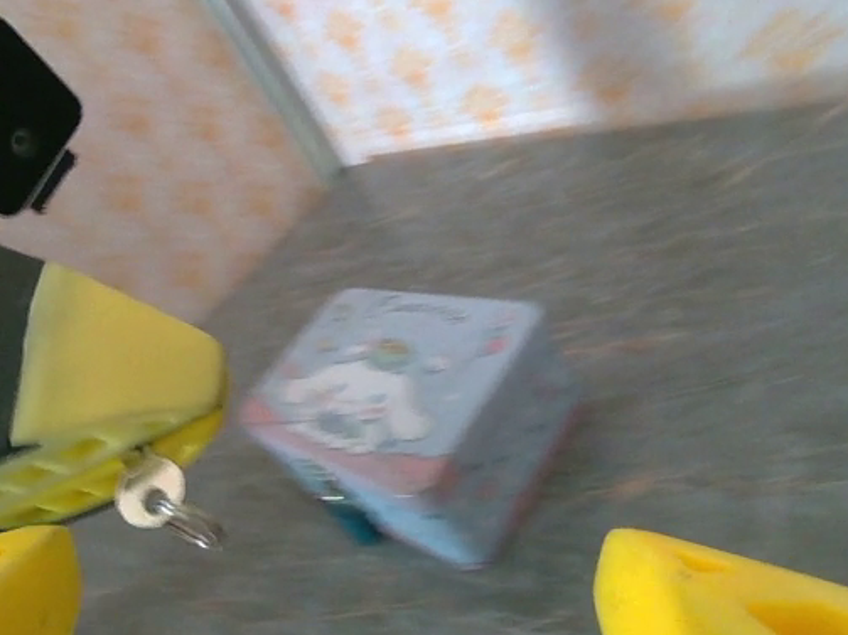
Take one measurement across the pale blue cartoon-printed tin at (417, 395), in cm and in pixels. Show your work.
Physical size: about 13.5 cm
Opposite edges: (357, 506), (470, 298)
Apparent size = sqrt((470 - 357)^2 + (506 - 298)^2) = 237 px
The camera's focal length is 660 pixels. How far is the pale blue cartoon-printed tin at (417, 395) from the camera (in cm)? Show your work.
Depth = focal length * physical size / apparent size = 660 * 13.5 / 237 = 37.6 cm
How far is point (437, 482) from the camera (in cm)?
30.6
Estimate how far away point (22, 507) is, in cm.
14.0
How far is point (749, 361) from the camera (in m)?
0.346
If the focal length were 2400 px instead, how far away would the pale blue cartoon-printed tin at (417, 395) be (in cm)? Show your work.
Depth = focal length * physical size / apparent size = 2400 * 13.5 / 237 = 136.7 cm
